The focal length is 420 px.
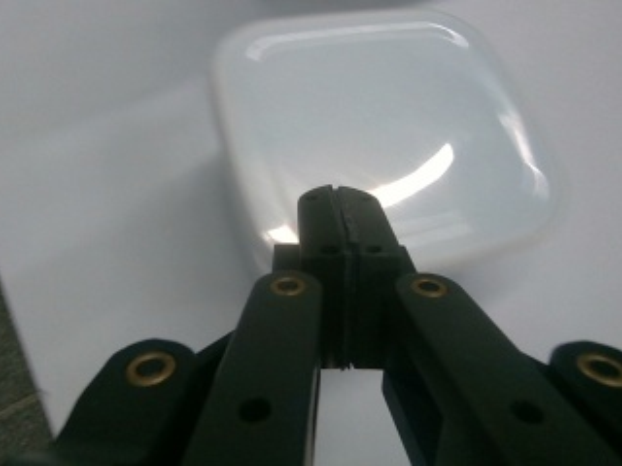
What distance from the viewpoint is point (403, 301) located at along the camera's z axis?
0.243 ft

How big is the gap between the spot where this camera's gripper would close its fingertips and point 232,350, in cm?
5.3

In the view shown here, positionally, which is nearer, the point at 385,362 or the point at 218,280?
the point at 385,362

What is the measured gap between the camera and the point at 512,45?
28.0 cm

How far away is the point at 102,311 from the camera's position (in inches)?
6.86

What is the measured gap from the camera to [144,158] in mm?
204

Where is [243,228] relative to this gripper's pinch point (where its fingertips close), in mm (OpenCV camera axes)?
(-33, 2, 78)

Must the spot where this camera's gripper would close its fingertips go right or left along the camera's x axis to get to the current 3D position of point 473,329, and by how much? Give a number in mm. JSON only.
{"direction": "right", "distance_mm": 22}

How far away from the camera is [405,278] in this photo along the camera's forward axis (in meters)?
0.081

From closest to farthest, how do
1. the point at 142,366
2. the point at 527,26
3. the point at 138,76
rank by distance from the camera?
the point at 142,366, the point at 138,76, the point at 527,26

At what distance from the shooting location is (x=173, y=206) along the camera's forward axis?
7.74 inches

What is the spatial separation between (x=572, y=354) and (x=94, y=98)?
227mm

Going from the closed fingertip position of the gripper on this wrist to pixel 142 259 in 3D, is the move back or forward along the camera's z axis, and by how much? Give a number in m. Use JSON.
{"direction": "forward", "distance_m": 0.077}

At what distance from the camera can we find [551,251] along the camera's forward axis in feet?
0.737

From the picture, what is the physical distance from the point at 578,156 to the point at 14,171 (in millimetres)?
303

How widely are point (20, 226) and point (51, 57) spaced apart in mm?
95

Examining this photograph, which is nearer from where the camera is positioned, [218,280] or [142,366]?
[142,366]

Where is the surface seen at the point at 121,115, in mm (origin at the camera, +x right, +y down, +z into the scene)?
(-95, -59, 210)

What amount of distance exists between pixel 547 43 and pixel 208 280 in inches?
10.79

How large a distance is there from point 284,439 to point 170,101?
0.674ft

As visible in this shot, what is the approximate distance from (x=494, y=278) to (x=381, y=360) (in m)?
0.149

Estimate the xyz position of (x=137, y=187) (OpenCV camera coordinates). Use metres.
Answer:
(-0.082, -0.021, 0.197)

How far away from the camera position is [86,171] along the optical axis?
0.196m

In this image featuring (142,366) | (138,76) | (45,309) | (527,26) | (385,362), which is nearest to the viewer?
(142,366)

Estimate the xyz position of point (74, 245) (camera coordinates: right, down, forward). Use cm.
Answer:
(-10.3, 0.6, 18.2)

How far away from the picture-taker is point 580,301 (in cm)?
21.7

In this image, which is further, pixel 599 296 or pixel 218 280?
pixel 599 296
